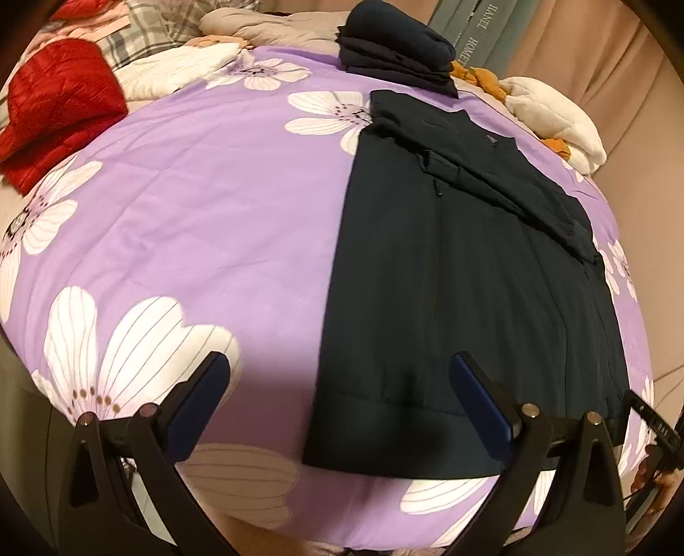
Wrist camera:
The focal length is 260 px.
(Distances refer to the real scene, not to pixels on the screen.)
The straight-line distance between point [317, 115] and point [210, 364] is 0.355 meters.
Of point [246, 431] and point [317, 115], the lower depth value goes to point [246, 431].
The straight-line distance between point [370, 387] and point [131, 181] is 0.284 meters.
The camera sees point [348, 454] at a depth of 0.122 meters.
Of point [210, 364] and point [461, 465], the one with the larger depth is point [461, 465].
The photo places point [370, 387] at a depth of 0.145 meters.
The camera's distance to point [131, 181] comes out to 0.185 meters.
